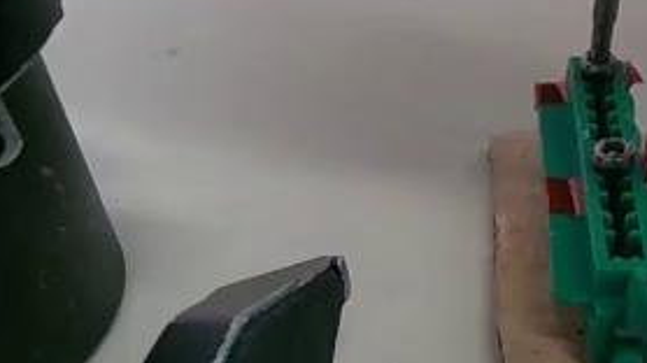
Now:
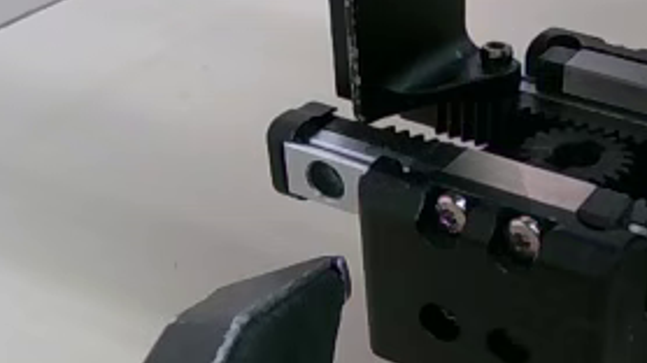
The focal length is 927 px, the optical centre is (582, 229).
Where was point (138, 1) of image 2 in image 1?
out of view
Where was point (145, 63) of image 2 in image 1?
out of view
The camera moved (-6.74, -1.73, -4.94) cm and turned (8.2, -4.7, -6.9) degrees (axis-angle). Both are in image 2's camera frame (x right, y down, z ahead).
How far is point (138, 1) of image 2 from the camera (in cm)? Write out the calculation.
Match in image 1: out of view, so can't triangulate
Estimated depth ≈ 32.1 cm
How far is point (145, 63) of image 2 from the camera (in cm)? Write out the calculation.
Match in image 1: out of view, so can't triangulate
Estimated depth ≈ 28.4 cm
